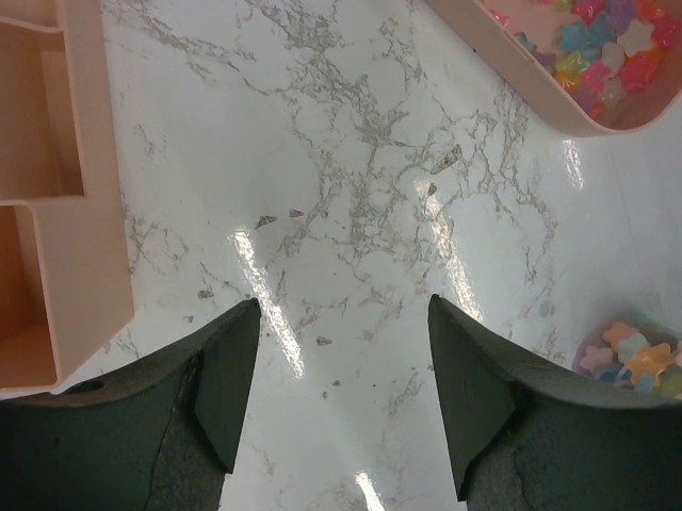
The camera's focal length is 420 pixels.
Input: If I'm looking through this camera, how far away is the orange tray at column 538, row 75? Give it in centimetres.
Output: 23.4 centimetres, roughly.
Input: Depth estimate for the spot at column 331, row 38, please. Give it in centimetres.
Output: I'd estimate 25.4 centimetres.
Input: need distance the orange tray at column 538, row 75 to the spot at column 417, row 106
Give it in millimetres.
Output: I'd say 72 millimetres.
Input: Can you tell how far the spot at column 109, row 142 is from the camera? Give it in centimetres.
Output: I'd say 24.2 centimetres.
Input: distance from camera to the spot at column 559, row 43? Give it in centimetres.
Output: 26.3 centimetres from the camera.
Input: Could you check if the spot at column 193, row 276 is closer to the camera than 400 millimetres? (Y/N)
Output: Y
